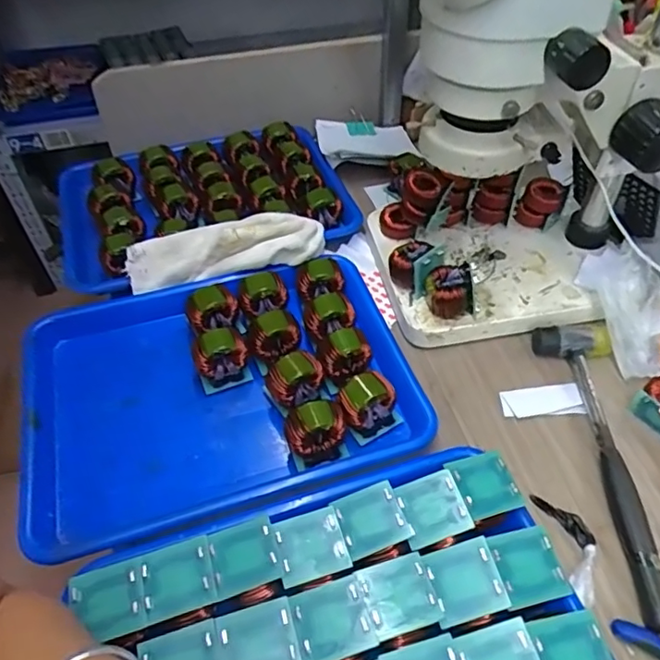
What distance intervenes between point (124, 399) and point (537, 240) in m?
0.468

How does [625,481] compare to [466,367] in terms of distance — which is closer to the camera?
[625,481]

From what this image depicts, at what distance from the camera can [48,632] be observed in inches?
12.36

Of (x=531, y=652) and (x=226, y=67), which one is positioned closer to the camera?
(x=531, y=652)

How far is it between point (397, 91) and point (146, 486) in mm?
607

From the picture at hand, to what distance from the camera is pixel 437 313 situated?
1.807 ft

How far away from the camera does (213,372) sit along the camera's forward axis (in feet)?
1.685

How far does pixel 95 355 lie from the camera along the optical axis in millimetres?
561

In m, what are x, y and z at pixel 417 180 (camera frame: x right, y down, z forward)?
(0.094, -0.160, 0.602)

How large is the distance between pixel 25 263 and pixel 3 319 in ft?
0.694

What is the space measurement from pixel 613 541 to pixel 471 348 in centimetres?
20.8

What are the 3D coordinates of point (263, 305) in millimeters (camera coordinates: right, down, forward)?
(-66, -25, 565)

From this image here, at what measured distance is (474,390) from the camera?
527 mm

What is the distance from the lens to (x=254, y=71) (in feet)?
2.447

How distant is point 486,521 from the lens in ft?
1.295

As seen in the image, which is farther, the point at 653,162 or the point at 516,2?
the point at 653,162

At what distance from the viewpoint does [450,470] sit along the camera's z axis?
40.9 centimetres

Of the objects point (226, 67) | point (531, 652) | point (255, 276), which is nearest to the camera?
point (531, 652)

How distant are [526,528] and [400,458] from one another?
0.349 ft

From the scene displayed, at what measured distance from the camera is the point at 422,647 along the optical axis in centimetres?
34.2

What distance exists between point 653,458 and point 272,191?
484mm

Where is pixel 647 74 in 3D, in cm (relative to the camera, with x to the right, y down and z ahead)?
(25.7, -20.7, 45.5)

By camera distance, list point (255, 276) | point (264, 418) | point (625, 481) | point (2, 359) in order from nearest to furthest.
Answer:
point (625, 481)
point (264, 418)
point (255, 276)
point (2, 359)
